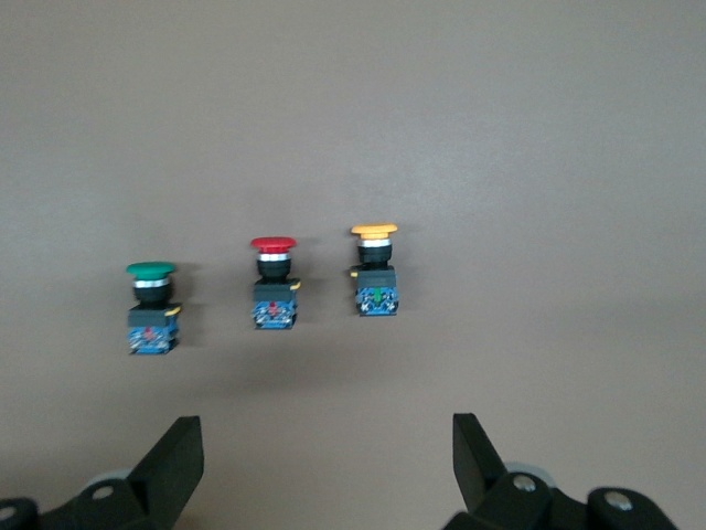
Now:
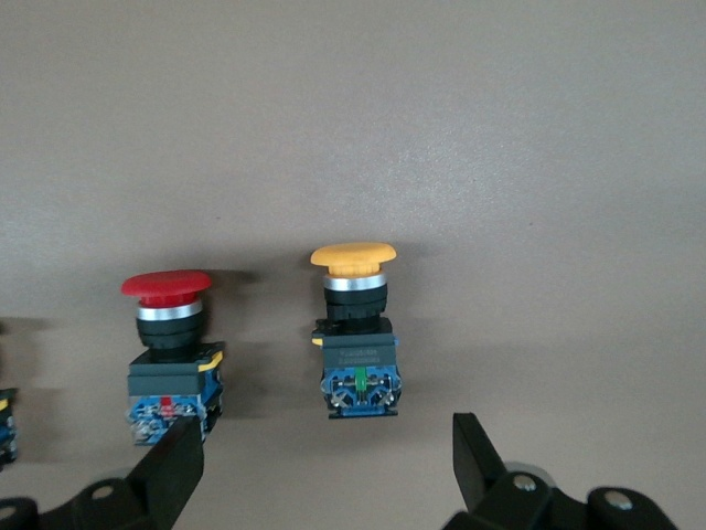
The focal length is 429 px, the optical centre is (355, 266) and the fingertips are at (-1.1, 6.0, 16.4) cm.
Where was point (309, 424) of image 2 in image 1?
[347, 323]
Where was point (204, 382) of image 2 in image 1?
[291, 297]
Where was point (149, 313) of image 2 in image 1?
[264, 256]
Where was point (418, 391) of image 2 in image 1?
[409, 309]
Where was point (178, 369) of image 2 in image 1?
[279, 287]
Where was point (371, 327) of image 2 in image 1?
[383, 267]
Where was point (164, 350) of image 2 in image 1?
[272, 277]
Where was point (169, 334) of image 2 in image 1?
[274, 268]
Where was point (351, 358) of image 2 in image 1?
[372, 282]
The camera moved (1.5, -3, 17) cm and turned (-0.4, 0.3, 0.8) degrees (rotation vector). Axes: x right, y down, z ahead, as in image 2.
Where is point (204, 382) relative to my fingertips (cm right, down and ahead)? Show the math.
Same point in image 1: (291, 297)
Lens distortion: small
Without the rotation = (291, 297) rotated by (0.4, -0.3, -0.8) degrees = (289, 295)
Shift in y = 295 - 382 = -87 px
Pixels from centre = 295 - 266 = 29 px
Depth = (focal length * move down - pixels from centre * move ahead) / shift = (429 * (-3) - 29 * 17) / (-87) = (-1287 - 493) / (-87) = -1780 / (-87) = 20.5 cm
Right of the camera = (x - centre x) * depth / focal length = (204 - 355) * 20.5 / 429 = -7.2 cm
Down from the camera = (y - centre y) * depth / focal length = (382 - 266) * 20.5 / 429 = 5.5 cm
Offset = (right, down, depth) - fingertips = (-7.2, 5.5, 20.5) - (-1.1, 6.0, 16.4) = (-6.1, -0.5, 4.1) cm
If I closed now, would that point be between the fingertips? no
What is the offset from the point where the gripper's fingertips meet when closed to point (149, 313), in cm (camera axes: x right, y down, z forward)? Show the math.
Same point in image 1: (264, 256)
Lens distortion: small
Without the rotation = (264, 256) rotated by (0.4, -0.3, -0.8) degrees = (261, 254)
Shift in x = 261 - 149 = 112 px
Pixels from centre = 261 - 355 = -94 px
Depth = (focal length * move right - pixels from centre * move ahead) / shift = (429 * 1.5 - (-94) * 17) / 112 = (643.5 - (-1598)) / 112 = 2241.5 / 112 = 20.0 cm
Right of the camera = (x - centre x) * depth / focal length = (149 - 355) * 20.0 / 429 = -9.6 cm
Down from the camera = (y - centre y) * depth / focal length = (313 - 266) * 20.0 / 429 = 2.2 cm
Offset = (right, down, depth) - fingertips = (-9.6, 2.2, 20.0) - (-1.1, 6.0, 16.4) = (-8.5, -3.8, 3.6) cm
If I closed now, would that point be between the fingertips? no
